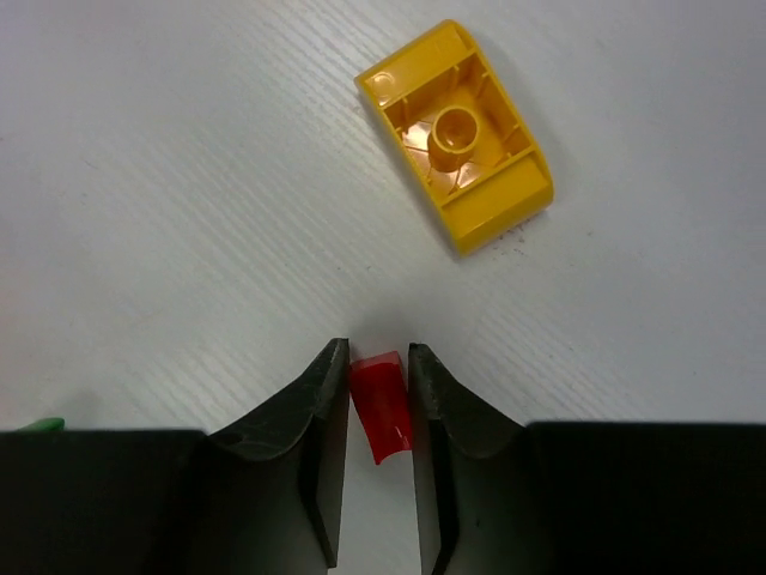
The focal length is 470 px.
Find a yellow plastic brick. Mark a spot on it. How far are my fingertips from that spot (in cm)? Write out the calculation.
Where the fingertips would meet: pixel (379, 351), depth ≈ 14.9 cm
Yellow plastic brick: pixel (445, 108), depth ≈ 12.4 cm
Ahead = object depth - fingertip depth = 12.4 - 14.9 = -2.5 cm
Right of the fingertips ≈ 1.8 cm
Down from the fingertips ≈ -6.8 cm
Straight-line distance = √(ahead² + right² + down²) = √((-2.5)² + 1.8² + (-6.8)²) = 7.5 cm
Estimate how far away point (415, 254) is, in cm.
14.9
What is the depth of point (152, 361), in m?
0.16
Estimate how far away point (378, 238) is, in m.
0.15
